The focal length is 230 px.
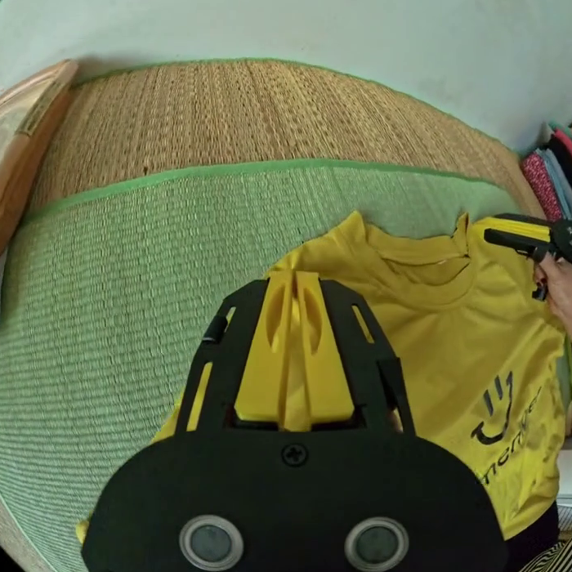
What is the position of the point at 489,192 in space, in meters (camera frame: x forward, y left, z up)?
(0.274, -0.347, 0.160)

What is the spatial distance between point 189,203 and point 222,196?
24 mm

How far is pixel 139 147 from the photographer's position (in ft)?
0.479

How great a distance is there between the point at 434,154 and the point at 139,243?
356 mm

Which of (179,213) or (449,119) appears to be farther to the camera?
(449,119)

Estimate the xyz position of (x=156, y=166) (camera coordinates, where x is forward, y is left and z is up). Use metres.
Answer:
(0.145, 0.100, 0.090)

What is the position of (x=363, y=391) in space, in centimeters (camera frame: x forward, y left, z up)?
(6.5, -2.4, -3.3)

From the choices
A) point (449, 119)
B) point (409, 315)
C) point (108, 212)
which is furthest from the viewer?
point (449, 119)

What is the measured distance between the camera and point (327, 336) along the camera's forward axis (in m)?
0.084

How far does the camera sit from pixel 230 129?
170mm

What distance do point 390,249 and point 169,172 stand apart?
18.4 cm

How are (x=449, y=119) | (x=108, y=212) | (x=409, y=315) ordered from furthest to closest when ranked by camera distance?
(x=449, y=119)
(x=409, y=315)
(x=108, y=212)

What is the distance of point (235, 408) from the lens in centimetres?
6.3

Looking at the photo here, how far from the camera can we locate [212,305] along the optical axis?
0.422 feet

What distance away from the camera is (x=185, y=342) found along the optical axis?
0.119 meters

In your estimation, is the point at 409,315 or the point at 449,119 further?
the point at 449,119

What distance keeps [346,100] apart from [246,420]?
332 millimetres

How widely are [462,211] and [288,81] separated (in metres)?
0.271

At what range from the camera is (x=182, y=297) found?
0.410ft

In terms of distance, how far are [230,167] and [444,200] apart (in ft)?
0.770

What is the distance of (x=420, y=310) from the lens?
0.178 metres

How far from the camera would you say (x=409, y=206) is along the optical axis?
195 mm
